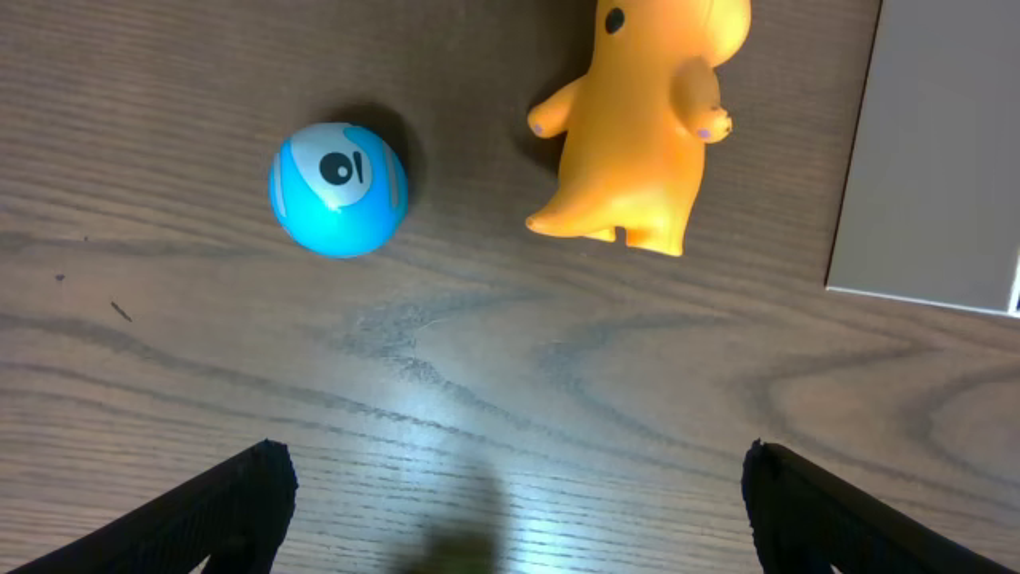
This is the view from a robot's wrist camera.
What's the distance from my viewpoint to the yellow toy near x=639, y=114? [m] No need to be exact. 0.21 metres.
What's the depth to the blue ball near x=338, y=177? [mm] 205 millimetres.
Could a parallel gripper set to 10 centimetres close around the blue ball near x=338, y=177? Yes.
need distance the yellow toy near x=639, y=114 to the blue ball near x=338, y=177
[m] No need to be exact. 0.12 metres.
